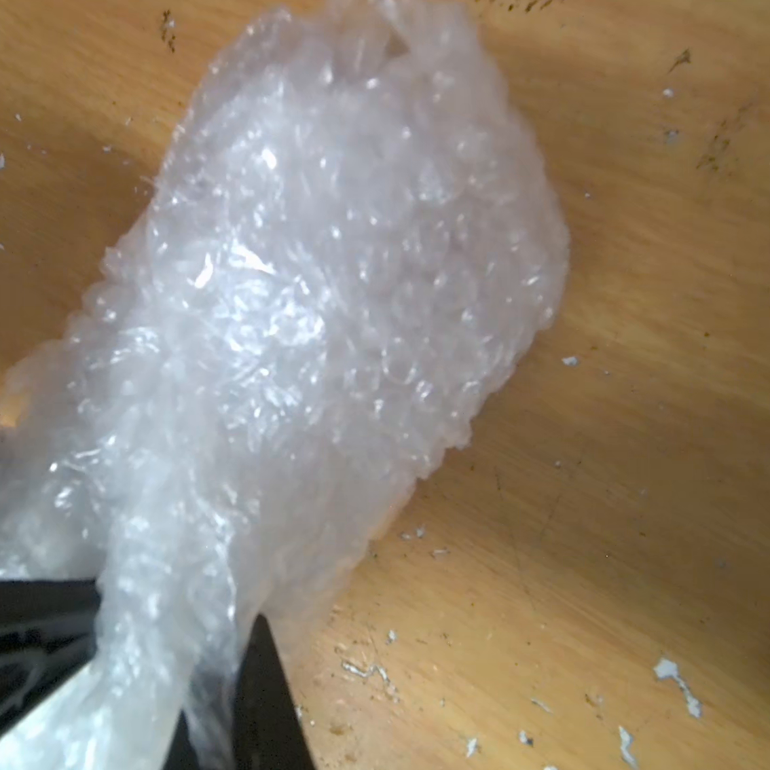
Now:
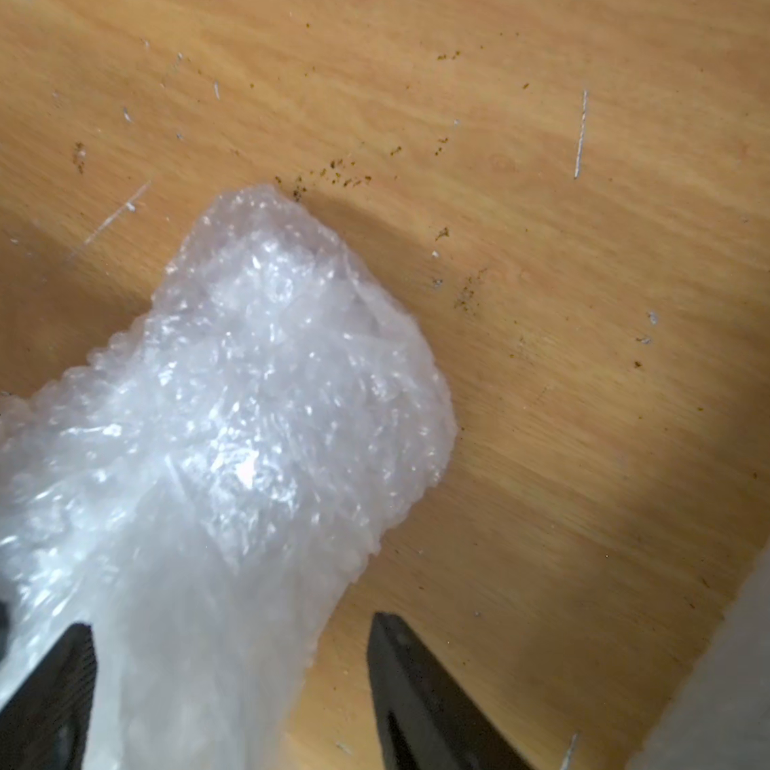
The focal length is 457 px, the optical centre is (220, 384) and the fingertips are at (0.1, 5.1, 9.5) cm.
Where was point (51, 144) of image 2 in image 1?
[133, 19]
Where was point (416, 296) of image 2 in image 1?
[638, 158]
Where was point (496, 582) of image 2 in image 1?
[748, 526]
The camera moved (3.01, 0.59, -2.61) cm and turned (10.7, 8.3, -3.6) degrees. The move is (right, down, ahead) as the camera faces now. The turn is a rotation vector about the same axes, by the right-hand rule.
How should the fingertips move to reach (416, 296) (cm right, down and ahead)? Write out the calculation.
Same point in image 1: (638, 158)
Lens distortion: small
Without the rotation = (638, 158) rotated by (-10.7, -8.3, 3.6) degrees = (518, 294)
Disparity in x = 518 − 416 = 102 px
Pixels from centre = 518 − 220 = 298 px
Depth = (focal length × move right − pixels from centre × move ahead) / disparity = (457 × 3.01 − 298 × (-2.61)) / 102 = (1375.57 − (-777.78)) / 102 = 2153.35 / 102 = 21.1 cm
Right of the camera ≈ 9.1 cm
Down from the camera ≈ -3.8 cm
Offset = (right, down, depth) − fingertips = (9.1, -3.8, 21.1) − (0.1, 5.1, 9.5) = (9.0, -8.9, 11.6) cm
Between the fingers? no
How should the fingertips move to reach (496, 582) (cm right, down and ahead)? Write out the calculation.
Same point in image 1: (748, 526)
Lens distortion: small
Without the rotation = (748, 526) rotated by (-10.7, -8.3, 3.6) degrees = (636, 628)
Disparity in x = 636 − 496 = 140 px
Pixels from centre = 636 − 220 = 416 px
Depth = (focal length × move right − pixels from centre × move ahead) / disparity = (457 × 3.01 − 416 × (-2.61)) / 140 = (1375.57 − (-1085.76)) / 140 = 2461.33 / 140 = 17.6 cm
Right of the camera ≈ 10.6 cm
Down from the camera ≈ 7.1 cm
Offset = (right, down, depth) − fingertips = (10.6, 7.1, 17.6) − (0.1, 5.1, 9.5) = (10.5, 2.0, 8.1) cm
Between the fingers? no
